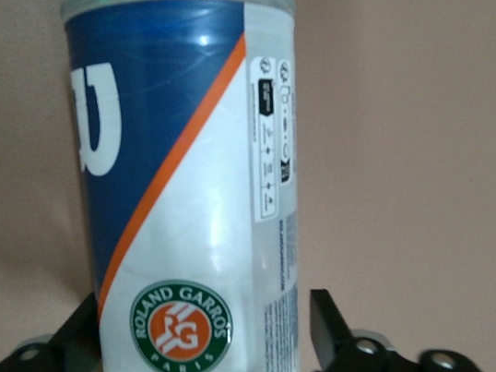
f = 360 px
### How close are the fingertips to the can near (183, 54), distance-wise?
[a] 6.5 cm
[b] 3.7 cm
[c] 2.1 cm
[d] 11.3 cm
d

